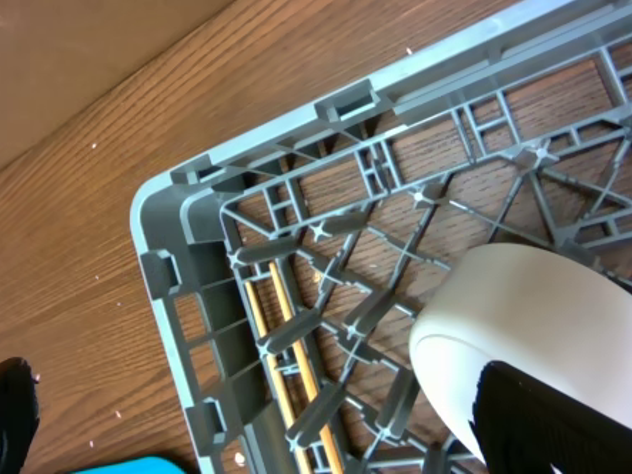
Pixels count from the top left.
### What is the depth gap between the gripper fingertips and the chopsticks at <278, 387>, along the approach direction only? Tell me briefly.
Around 7.1 inches to go.

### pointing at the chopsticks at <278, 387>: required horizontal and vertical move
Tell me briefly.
Translate 0.7 inches to the right and 7.1 inches down.

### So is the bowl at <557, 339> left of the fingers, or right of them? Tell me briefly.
Right!

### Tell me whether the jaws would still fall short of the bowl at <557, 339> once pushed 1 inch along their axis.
yes

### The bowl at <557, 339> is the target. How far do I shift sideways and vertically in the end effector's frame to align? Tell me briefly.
Go 4.5 inches to the right and 1.7 inches down.

